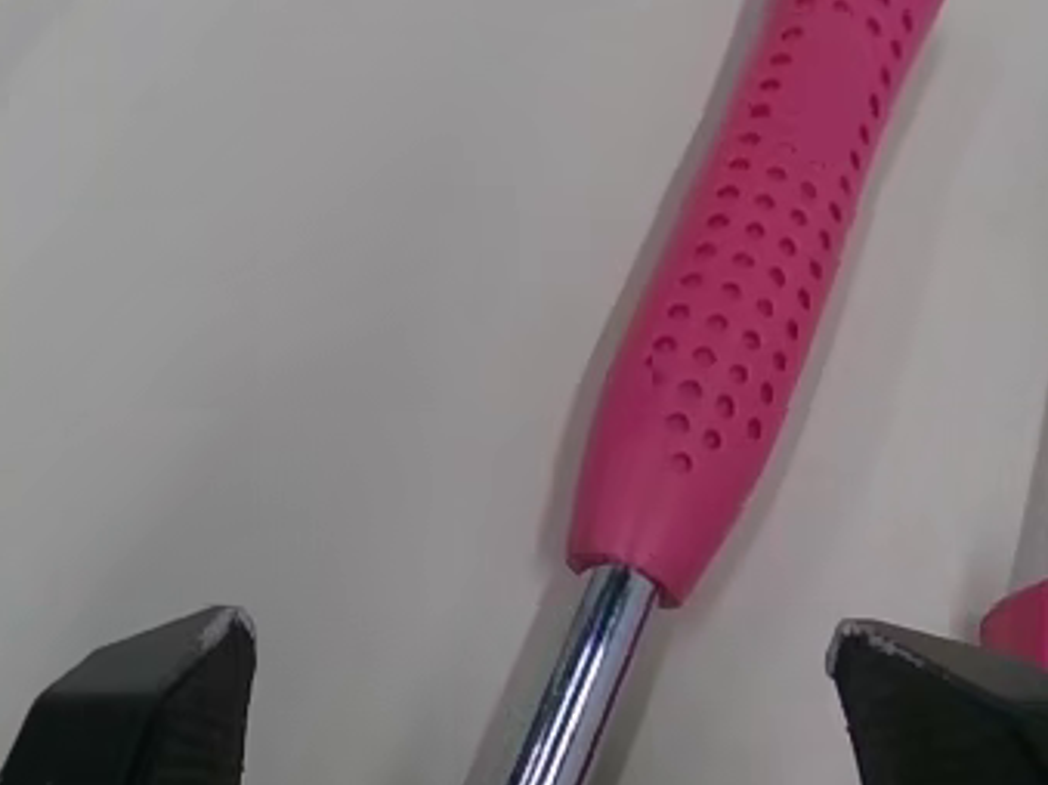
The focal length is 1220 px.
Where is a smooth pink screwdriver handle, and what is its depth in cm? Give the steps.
Position in the image: (718, 341)
Edges: (677, 222), (829, 282)
Size in pixels = √((829 − 677)² + (282 − 222)²) = 163 px
Actual size ≈ 2.0 cm
Depth = focal length × actual size ÷ size in pixels = 1220 × 2.0 ÷ 163 = 15.0 cm
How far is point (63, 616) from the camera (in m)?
0.135
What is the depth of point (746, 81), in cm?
15.3
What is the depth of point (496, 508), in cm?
14.3
